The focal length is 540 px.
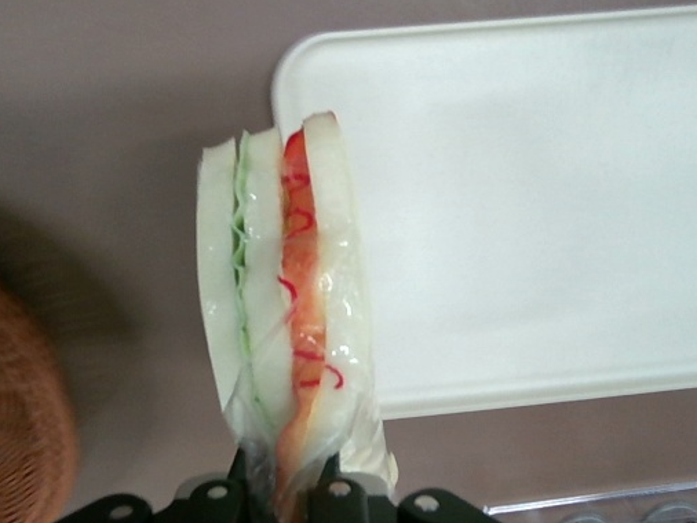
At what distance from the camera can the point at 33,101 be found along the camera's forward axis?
30.8 centimetres

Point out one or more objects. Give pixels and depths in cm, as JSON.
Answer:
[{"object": "cream-beige tray", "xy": [576, 214], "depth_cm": 34.8}, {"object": "sandwich", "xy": [281, 296], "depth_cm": 12.9}]

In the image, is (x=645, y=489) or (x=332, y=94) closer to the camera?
(x=332, y=94)

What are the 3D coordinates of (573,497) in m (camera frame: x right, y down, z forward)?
(0.197, 0.207, 0.457)

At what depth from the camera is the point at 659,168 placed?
1.110 feet

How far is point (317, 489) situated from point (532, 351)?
0.308 metres

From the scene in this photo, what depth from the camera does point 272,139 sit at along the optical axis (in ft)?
0.492

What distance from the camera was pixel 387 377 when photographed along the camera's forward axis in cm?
39.2

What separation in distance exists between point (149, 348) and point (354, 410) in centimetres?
28.8

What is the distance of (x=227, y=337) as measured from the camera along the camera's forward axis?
0.438 ft

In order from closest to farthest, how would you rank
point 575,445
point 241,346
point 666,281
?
point 241,346, point 666,281, point 575,445

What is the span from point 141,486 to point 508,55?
16.35 inches

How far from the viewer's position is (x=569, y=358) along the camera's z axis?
394 millimetres

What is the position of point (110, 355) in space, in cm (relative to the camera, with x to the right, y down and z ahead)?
(-16.8, 6.7, 37.7)

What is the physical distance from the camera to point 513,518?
459mm

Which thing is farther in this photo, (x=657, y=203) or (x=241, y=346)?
(x=657, y=203)

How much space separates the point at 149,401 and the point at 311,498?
31.9 cm

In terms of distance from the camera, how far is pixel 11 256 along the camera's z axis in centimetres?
34.4
